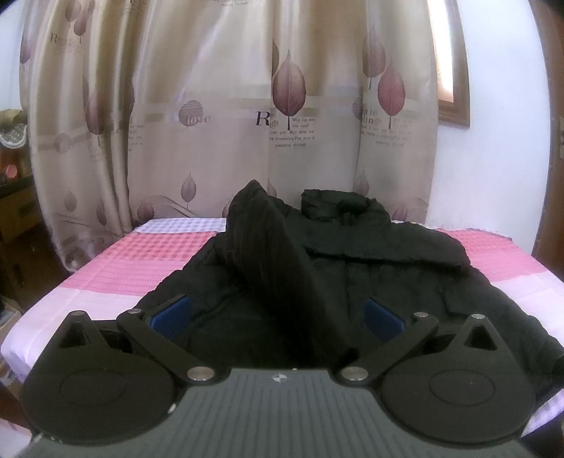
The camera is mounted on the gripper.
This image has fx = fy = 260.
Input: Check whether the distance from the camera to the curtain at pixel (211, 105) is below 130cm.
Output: yes
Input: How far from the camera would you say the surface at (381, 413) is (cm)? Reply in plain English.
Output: The surface at (381, 413) lies at roughly 4.5cm from the camera.
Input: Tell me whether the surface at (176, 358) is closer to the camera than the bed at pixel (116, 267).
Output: yes
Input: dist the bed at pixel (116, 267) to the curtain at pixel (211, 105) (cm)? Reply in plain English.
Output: The bed at pixel (116, 267) and the curtain at pixel (211, 105) sit about 49.1cm from each other.
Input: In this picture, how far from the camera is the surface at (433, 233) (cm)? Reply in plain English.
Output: From the lens, the surface at (433, 233) is about 56.0cm away.
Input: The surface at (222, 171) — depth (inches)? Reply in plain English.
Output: The camera is separated from the surface at (222, 171) by 28.9in.
